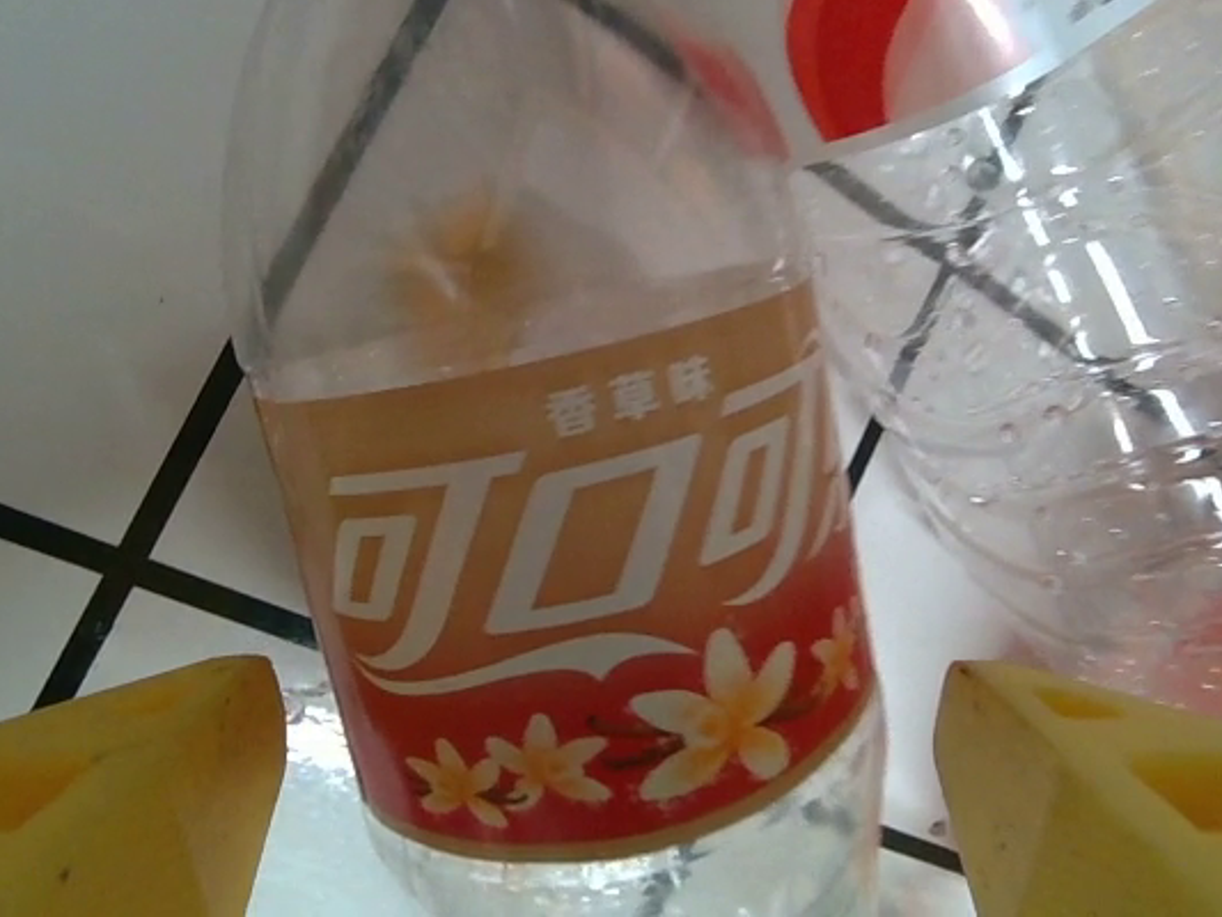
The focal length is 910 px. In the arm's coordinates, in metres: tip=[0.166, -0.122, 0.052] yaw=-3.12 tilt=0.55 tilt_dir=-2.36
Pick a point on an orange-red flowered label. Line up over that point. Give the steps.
Orange-red flowered label: at (581, 576)
Where the gripper would land: (609, 702)
Offset right in the picture ≈ -0.009 m
Offset up in the picture ≈ 0.018 m
Picture right, in the arm's axes = (cos(yaw), sin(yaw)) = (cos(-3.12), sin(-3.12)) = (-1.000, -0.022)
Picture up, in the arm's axes = (-sin(yaw), cos(yaw)) = (0.022, -1.000)
Move = offset right · picture right + offset up · picture up = -0.009 · (-1.000, -0.022) + 0.018 · (0.022, -1.000) = (0.009, -0.018) m
Target = tip + move = (0.166, -0.122) + (0.009, -0.018) = (0.175, -0.140) m
Length of the move = √(0.009² + (-0.018)²) = 0.02012 m
Lined up already (within 0.02 m)? 0.02012 ≥ 0.02, so no
